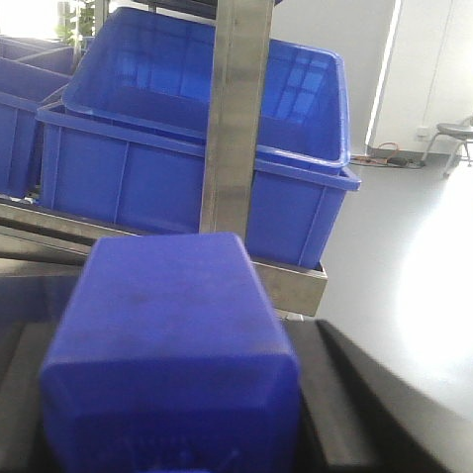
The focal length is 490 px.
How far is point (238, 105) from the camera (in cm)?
59.3
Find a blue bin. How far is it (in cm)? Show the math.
Pixel: (168, 373)
Edges: (47, 354), (294, 354)
Apparent span = 294 - 47 = 247 px
Real span ~ 3.8 cm
Distance from the camera = focal length * real span / apparent span = 490 * 3.8 / 247 = 7.5 cm
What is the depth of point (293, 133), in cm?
93.3
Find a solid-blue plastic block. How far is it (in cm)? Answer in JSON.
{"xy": [144, 78], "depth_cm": 93.4}
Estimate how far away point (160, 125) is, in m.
0.69
